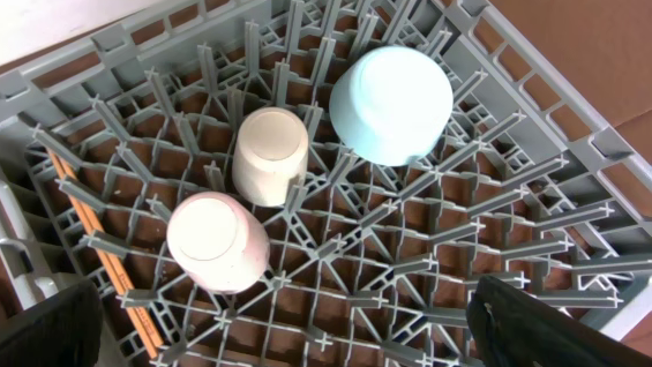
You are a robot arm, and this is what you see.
Operator: Scanning this image right to left, as in Arabic, would you reach the grey rack at (507, 207) after or before the centre?
Robot: before
Operator: In a sideways sweep starting at the far left edge of the camera view, does the gripper line up with the white cup at (217, 236) before or after its current spot?
Robot: before
